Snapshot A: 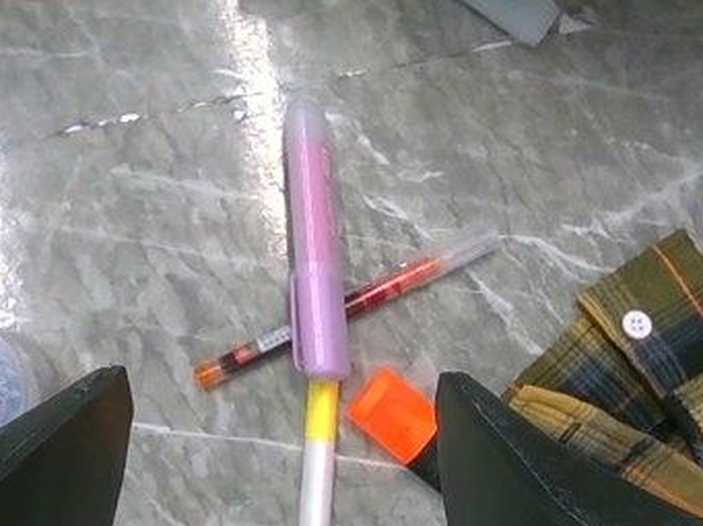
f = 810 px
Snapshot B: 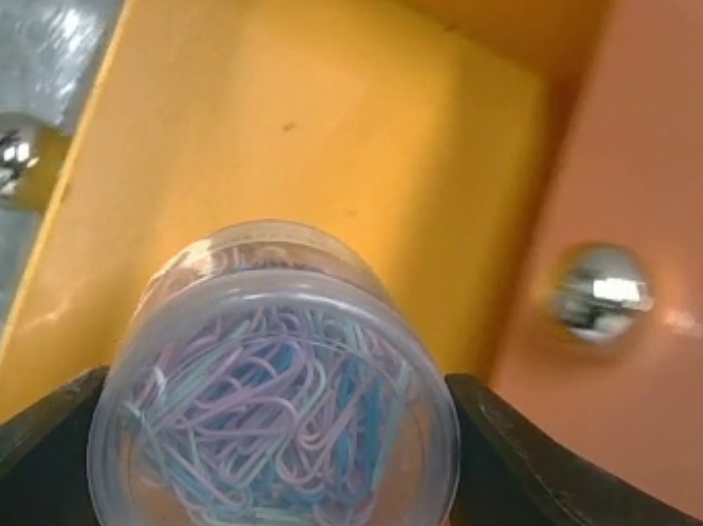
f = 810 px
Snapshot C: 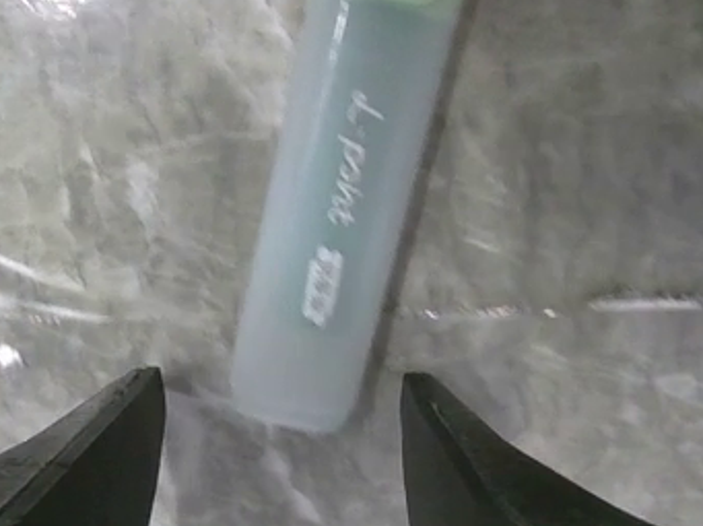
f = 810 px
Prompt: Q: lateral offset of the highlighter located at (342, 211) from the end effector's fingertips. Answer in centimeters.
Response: About 1.2 centimeters to the right.

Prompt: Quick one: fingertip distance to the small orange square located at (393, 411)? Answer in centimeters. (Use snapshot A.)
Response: It measures 19.0 centimeters.

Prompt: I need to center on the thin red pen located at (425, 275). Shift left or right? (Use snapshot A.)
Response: Right, that's it.

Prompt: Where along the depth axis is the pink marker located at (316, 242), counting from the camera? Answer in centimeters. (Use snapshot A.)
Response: Roughly 32.8 centimeters.

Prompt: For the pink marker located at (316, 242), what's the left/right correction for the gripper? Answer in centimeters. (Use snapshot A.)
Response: 0.8 centimeters to the right to line up with the pink marker located at (316, 242).

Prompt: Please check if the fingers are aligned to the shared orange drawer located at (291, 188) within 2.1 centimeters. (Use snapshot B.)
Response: nope

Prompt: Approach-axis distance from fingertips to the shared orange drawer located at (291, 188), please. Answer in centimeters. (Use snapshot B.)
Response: 10.3 centimeters along the approach axis.

